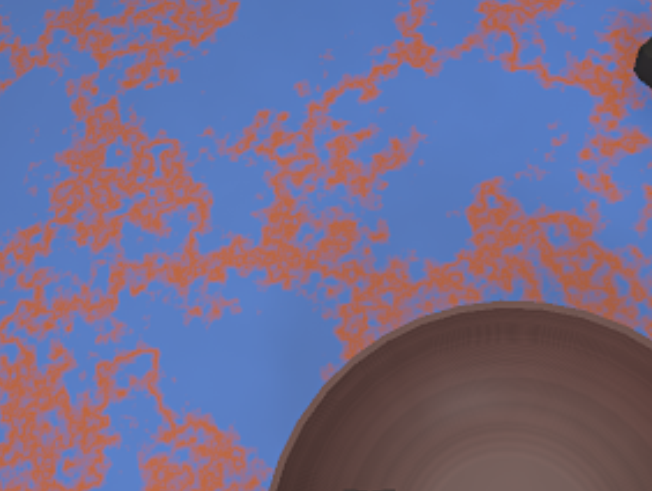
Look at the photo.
depth from camera for point (341,147)
Answer: 0.360 m.
Compute the depth of point (79,82) in camera coordinates.
Answer: 0.434 m.
Of point (401,35) and point (634,313), which is a longer way from the camera?
Answer: Point (401,35).
If you measured straight from point (79,82) to point (341,147) with a ruler, what would you get?
Answer: 0.183 m.
